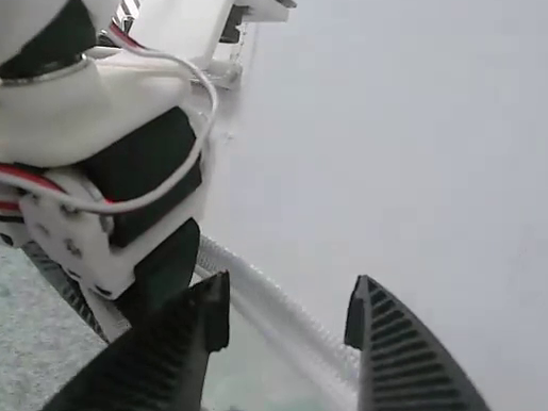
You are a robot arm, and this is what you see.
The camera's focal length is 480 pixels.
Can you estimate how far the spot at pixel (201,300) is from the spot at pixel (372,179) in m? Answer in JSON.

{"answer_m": 0.36}

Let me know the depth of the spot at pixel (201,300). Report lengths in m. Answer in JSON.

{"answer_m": 0.12}

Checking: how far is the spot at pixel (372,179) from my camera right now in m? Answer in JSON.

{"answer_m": 0.45}

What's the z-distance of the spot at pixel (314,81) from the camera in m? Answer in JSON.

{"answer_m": 0.49}

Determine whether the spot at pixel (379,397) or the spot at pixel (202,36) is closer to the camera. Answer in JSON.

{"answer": "spot at pixel (379,397)"}

